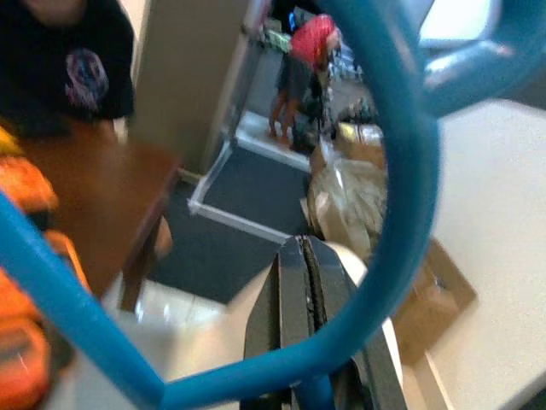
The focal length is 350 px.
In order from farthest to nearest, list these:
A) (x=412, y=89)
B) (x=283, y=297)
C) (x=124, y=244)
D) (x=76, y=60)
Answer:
(x=76, y=60)
(x=124, y=244)
(x=283, y=297)
(x=412, y=89)

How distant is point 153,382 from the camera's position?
7.0 centimetres

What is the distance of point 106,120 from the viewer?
0.87 m

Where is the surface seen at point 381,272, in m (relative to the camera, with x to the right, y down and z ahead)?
(0.019, 0.013, 0.060)

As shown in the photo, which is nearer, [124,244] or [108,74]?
[124,244]

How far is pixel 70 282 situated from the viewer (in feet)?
0.22

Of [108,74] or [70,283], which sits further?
[108,74]

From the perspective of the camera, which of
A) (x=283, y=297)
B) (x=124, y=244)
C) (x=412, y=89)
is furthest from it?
(x=124, y=244)

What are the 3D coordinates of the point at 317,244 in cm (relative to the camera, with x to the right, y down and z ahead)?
(1.2, 1.2, 9.3)

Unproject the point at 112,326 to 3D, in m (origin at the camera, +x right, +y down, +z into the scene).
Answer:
(-0.032, 0.025, 0.069)

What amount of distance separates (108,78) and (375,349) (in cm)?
90.8

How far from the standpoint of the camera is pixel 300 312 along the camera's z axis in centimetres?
7.1

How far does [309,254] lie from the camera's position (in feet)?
0.29

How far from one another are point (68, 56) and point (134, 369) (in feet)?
2.90

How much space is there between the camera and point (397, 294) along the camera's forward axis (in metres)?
0.06

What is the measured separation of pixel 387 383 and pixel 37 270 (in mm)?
67

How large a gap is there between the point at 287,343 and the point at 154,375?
0.097 feet

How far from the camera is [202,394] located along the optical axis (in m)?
0.07

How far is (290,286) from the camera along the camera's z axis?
0.08 metres

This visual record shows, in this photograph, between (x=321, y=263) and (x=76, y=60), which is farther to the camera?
(x=76, y=60)

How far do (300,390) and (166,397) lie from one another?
28 millimetres

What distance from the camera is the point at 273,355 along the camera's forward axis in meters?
0.06

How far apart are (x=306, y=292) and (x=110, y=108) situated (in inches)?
36.14
